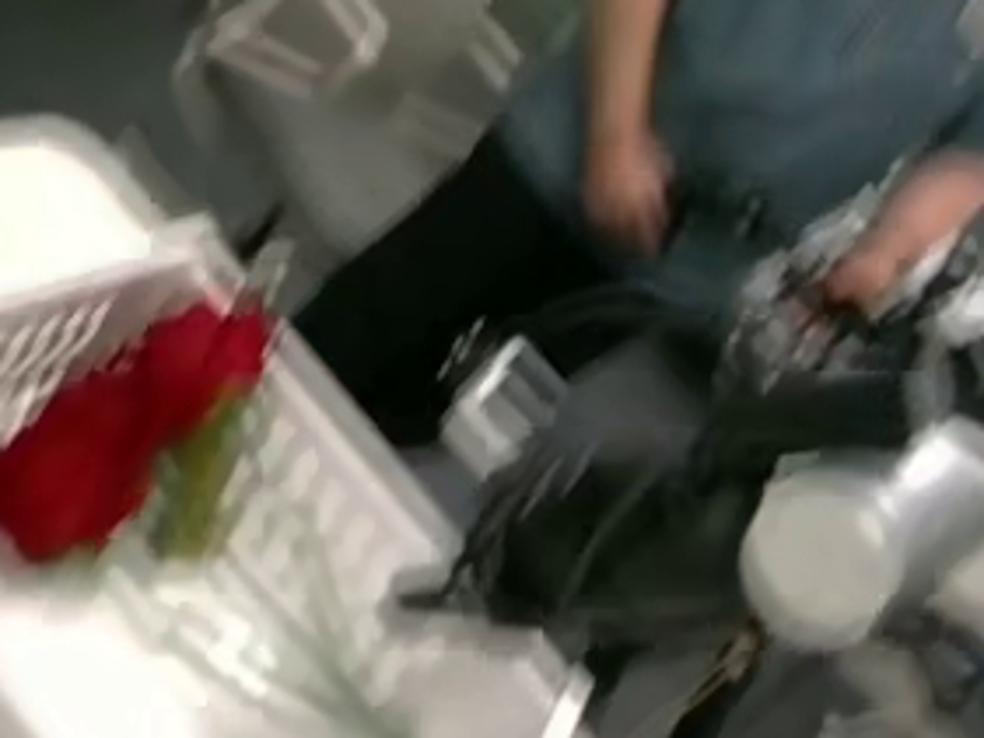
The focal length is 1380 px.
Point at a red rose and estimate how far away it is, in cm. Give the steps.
Pixel: (187, 365)
Edge pixels: (170, 317), (226, 397)
Span in pixels = sqrt((226 - 170)^2 + (397 - 317)^2) = 98 px
True span ≈ 5.5 cm
Distance = focal length * true span / span in pixels = 1380 * 5.5 / 98 = 77.4 cm
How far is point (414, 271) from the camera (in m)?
1.817
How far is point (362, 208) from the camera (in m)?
2.152
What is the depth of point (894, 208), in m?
1.614
